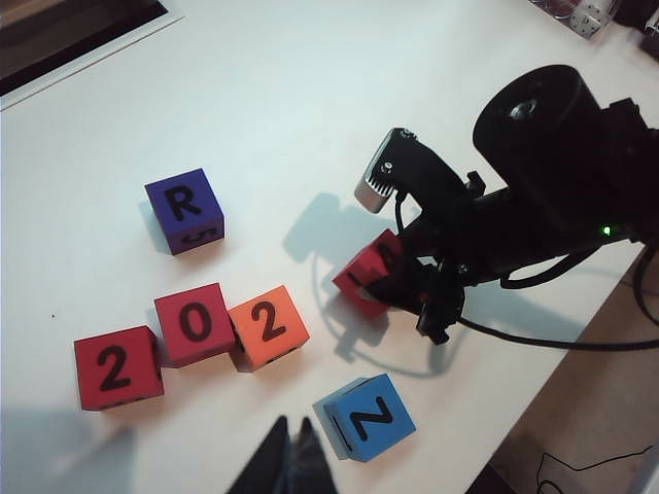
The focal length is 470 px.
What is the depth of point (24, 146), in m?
0.44
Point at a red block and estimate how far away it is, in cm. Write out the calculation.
Location: (117, 362)
Edge pixels: (110, 334), (125, 403)
Size in pixels = sqrt((125 - 110)^2 + (403 - 334)^2) = 71 px
Actual size ≈ 5.2 cm
Distance from the camera = focal length * actual size / size in pixels = 470 * 5.2 / 71 = 34.4 cm
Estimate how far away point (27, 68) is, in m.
0.46
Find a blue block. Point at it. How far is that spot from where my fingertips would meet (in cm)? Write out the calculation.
Where the fingertips would meet: at (292, 435), depth ≈ 9.5 cm
Blue block: at (183, 203), depth ≈ 39.9 cm
Forward = object depth - fingertip depth = 39.9 - 9.5 = 30.4 cm
Right of the fingertips ≈ -12.2 cm
Down from the fingertips ≈ -7.6 cm
Straight-line distance = sqrt(forward^2 + right^2 + down^2) = sqrt(30.4^2 + (-12.2)^2 + (-7.6)^2) = 33.6 cm
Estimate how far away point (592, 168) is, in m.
0.24
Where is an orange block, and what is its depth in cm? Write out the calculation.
Location: (269, 326)
Edge pixels: (239, 341), (298, 312)
Size in pixels = sqrt((298 - 239)^2 + (341 - 312)^2) = 66 px
Actual size ≈ 5.2 cm
Distance from the camera = focal length * actual size / size in pixels = 470 * 5.2 / 66 = 37.0 cm
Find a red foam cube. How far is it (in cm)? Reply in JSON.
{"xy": [374, 261], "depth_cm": 39.0}
